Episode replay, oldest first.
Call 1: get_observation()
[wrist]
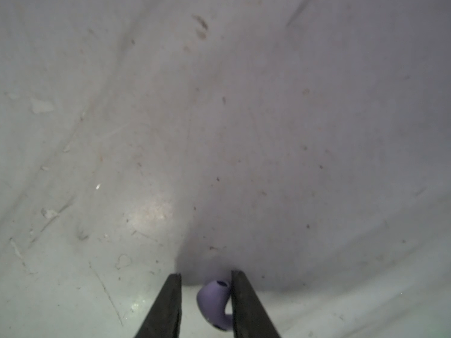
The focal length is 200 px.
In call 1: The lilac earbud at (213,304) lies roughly 1.0 cm from the fingertips.
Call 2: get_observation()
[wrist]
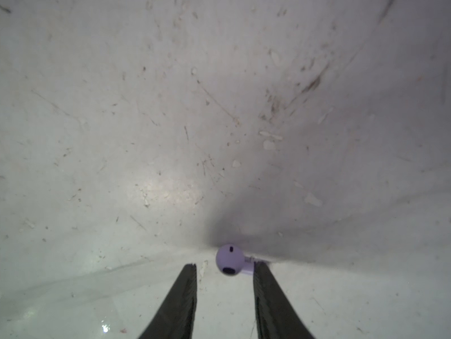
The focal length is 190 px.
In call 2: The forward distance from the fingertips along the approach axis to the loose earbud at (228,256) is 1.1 cm.
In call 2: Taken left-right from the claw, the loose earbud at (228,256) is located 0.4 cm to the right.
